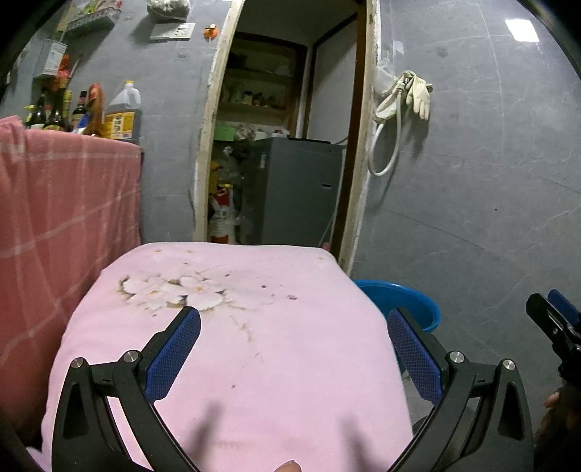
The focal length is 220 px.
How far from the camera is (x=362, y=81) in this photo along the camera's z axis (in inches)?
34.10

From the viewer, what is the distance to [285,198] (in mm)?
1269

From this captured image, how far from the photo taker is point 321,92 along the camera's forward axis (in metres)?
1.566

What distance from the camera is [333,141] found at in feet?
4.813

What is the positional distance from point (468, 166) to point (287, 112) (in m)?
1.838

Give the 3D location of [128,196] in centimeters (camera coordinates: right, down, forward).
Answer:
(-46.1, -13.5, 49.4)

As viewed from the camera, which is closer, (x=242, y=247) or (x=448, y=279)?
(x=242, y=247)

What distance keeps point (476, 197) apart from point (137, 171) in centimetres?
113.3

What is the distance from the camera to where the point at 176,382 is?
0.154 meters

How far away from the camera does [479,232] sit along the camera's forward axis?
56.4 cm

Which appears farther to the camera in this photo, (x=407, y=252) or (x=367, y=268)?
(x=367, y=268)

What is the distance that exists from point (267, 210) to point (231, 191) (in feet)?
2.025

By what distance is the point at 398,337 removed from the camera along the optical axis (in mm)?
94

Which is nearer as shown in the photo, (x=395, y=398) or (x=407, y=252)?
(x=395, y=398)

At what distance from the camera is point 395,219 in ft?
3.149

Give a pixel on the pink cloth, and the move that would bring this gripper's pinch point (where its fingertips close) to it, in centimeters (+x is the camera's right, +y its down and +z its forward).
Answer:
(254, 327), offset (-4.2, 6.0, 10.9)

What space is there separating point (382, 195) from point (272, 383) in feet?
3.429

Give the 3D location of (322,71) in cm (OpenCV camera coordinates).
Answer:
(27.5, -151.9, 151.3)
